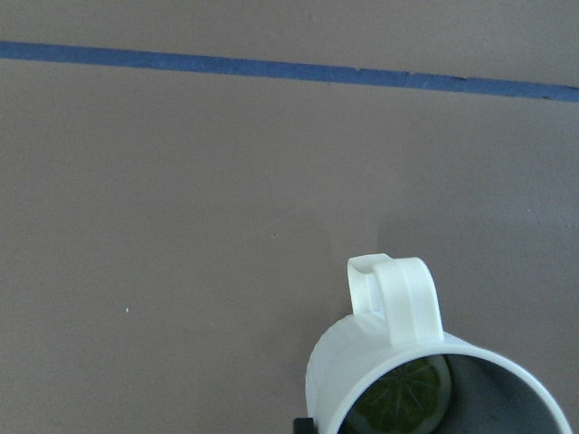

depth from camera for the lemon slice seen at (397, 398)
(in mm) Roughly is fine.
194 mm
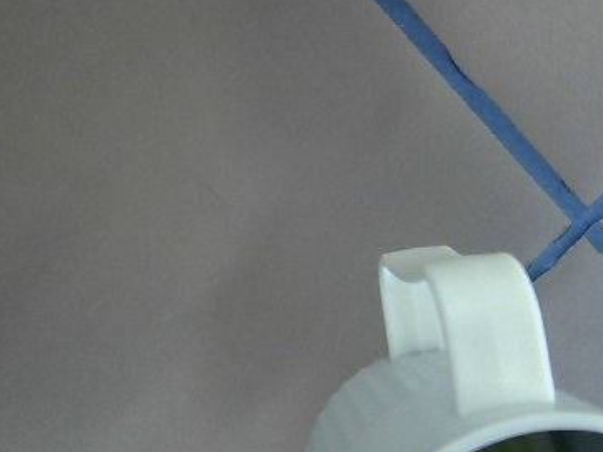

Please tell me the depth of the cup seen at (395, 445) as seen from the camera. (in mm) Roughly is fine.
163 mm
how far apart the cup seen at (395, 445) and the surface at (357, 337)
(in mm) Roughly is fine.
209 mm
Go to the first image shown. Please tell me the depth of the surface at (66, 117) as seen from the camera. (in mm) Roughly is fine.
238 mm
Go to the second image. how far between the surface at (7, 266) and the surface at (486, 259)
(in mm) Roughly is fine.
230 mm
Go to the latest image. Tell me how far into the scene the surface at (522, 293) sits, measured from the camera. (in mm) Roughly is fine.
168 mm
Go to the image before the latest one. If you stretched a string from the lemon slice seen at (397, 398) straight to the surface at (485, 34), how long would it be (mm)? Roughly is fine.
222 mm
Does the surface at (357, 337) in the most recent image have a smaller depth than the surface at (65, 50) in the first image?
no
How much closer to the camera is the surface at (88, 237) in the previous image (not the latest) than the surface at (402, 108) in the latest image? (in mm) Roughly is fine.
115 mm
